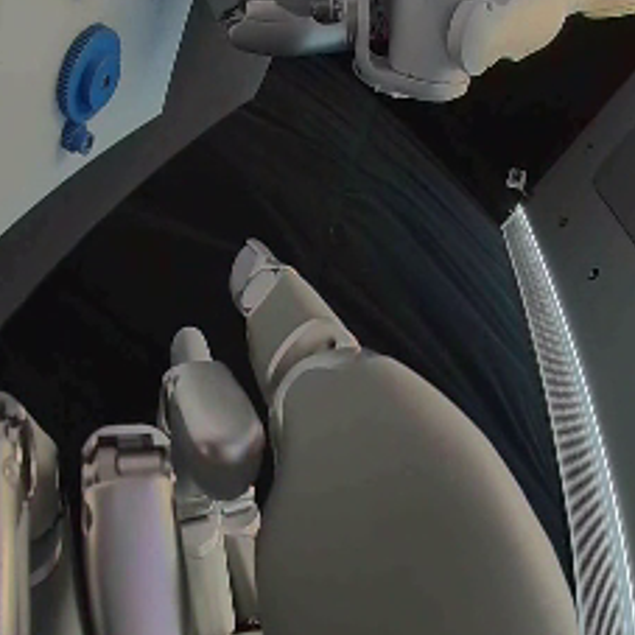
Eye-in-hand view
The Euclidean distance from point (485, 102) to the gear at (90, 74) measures 3.07 m.
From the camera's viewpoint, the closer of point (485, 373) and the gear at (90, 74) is the gear at (90, 74).
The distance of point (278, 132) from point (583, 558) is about 1.76 m.
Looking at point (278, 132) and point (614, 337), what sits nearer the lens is point (278, 132).
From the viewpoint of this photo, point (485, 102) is 2.65 m away.
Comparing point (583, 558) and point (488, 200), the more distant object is point (488, 200).
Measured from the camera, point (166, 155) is 0.51 m away.
